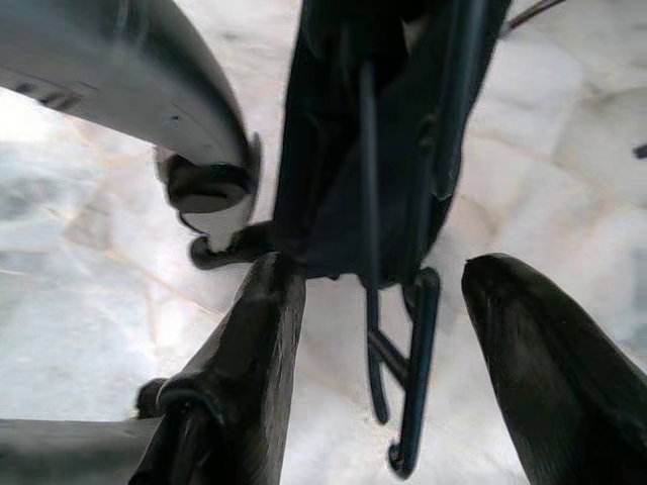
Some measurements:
What's farther from the viewpoint: the point at (205, 71) or the point at (489, 342)? Tell me briefly. Answer: Farther: the point at (205, 71)
What's farther from the viewpoint: the point at (217, 124) or the point at (173, 36)? Tell me briefly. Answer: Farther: the point at (217, 124)
What's farther from the viewpoint: the point at (63, 409) or the point at (261, 378)? Tell me briefly. Answer: Farther: the point at (63, 409)
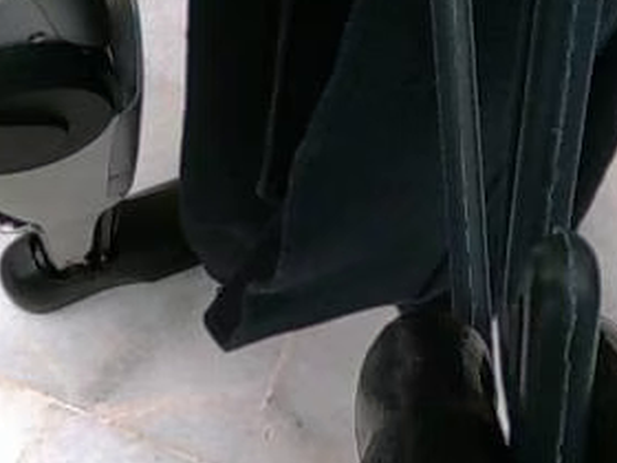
What's farther from the viewpoint: the point at (545, 404) or the point at (16, 20)? Tell me briefly. Answer: Farther: the point at (16, 20)
What's farther from the viewpoint: the point at (84, 331) or the point at (49, 142)? Tell me briefly. Answer: Farther: the point at (84, 331)
What's farther from the viewpoint: the point at (161, 420) or the point at (102, 69)? Tell me briefly. Answer: Farther: the point at (161, 420)
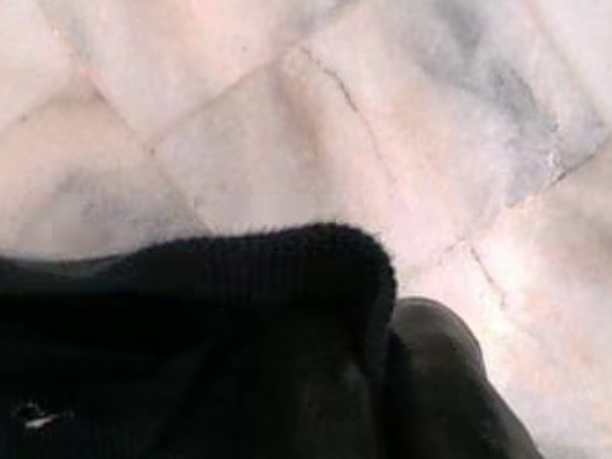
What's farther from the viewpoint: the point at (82, 11) or the point at (52, 417)? Tell me briefly. Answer: Farther: the point at (82, 11)
What's farther from the viewpoint: the point at (344, 390) or the point at (577, 436)? Tell me briefly. Answer: Farther: the point at (577, 436)
